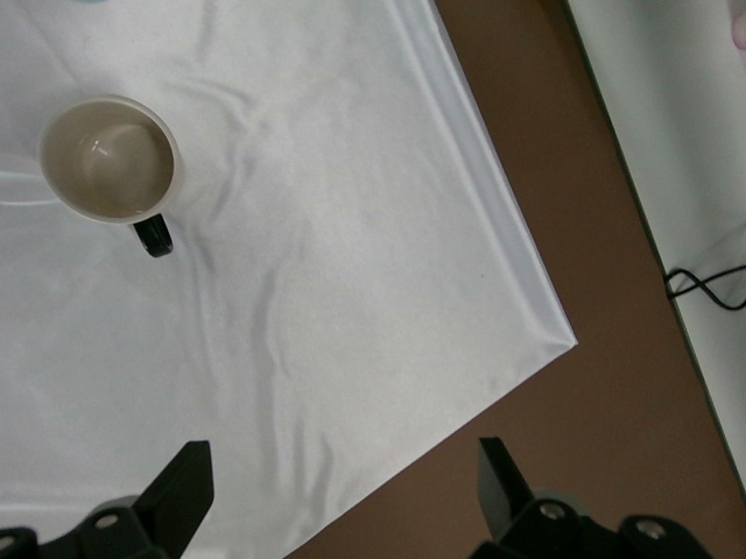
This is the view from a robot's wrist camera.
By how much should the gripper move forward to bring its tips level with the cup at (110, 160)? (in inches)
~10.3 in

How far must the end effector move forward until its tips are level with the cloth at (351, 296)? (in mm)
~332 mm

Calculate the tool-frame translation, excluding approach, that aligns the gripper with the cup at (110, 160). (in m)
0.228 m to the left and 0.141 m up

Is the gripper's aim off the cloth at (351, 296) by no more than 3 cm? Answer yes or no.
yes

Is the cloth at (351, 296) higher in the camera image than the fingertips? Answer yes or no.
yes

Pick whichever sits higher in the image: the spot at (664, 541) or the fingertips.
the fingertips

